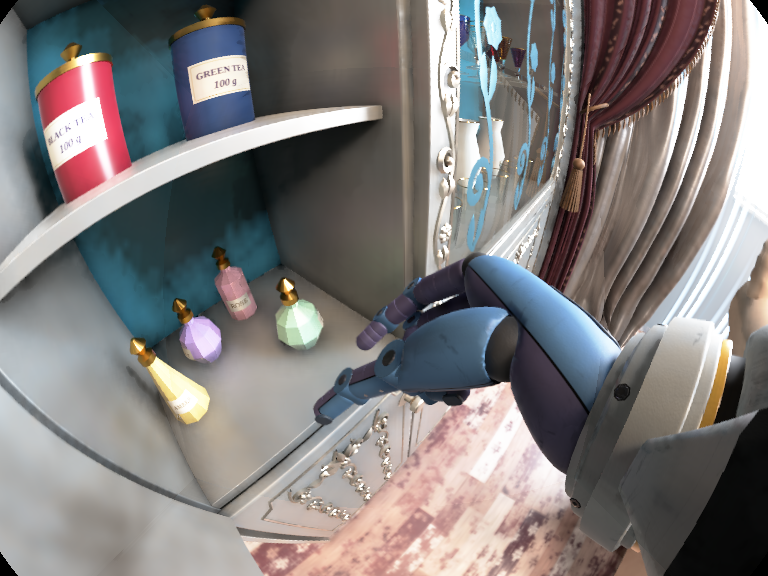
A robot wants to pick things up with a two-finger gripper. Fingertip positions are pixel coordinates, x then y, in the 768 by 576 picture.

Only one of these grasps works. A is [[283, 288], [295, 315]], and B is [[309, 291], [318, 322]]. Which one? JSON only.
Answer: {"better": "A", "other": "slips"}

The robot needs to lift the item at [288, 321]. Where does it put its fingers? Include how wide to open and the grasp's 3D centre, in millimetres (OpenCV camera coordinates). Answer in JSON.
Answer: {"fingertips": [[266, 311], [314, 296]], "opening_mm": 60, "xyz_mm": [-108, 18, 313]}

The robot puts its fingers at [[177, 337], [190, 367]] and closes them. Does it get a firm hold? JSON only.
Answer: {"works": false, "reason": "misses"}

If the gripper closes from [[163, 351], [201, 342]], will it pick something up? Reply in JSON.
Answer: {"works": false, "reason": "misses"}

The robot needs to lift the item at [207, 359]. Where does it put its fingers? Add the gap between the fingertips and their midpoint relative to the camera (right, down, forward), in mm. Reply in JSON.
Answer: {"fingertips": [[171, 329], [203, 311]], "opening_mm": 50, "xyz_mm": [-250, 41, 295]}

